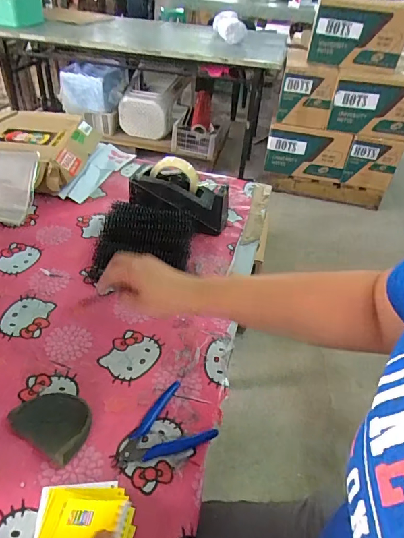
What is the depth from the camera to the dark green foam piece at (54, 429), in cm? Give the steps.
Opposite edges: (18, 405), (79, 450)
Actual size across the line of sight: about 9.2 cm
Size in the image = sqrt((79 - 18)^2 + (450 - 405)^2) = 76 px
Focal length: about 390 px
Depth = focal length * actual size / size in the image = 390 * 9.2 / 76 = 47.2 cm
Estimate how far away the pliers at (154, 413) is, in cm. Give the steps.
Opposite edges: (117, 460), (217, 429)
Actual size across the line of sight: about 13.0 cm
Size in the image = sqrt((217 - 117)^2 + (460 - 429)^2) = 105 px
Depth = focal length * actual size / size in the image = 390 * 13.0 / 105 = 48.3 cm
